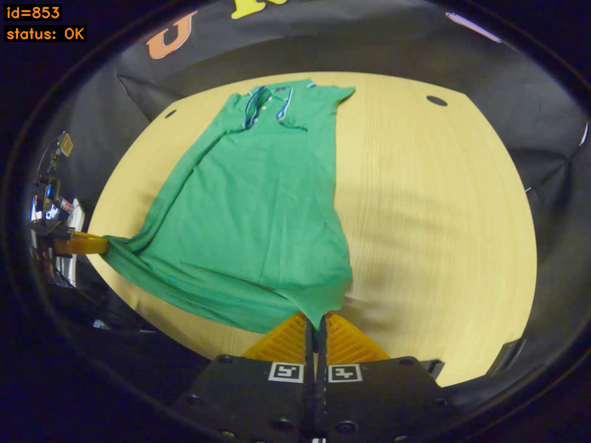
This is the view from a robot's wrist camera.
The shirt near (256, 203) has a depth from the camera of 24.5 cm.
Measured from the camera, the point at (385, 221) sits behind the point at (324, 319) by 8.7 cm.
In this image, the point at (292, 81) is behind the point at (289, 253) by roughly 19.3 cm.
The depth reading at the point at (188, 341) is 18.6 cm.
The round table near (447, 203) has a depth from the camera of 19.5 cm.
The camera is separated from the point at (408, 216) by 20.2 cm.
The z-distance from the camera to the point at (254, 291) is 18.9 cm.
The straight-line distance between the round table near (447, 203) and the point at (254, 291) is 25.9 cm.
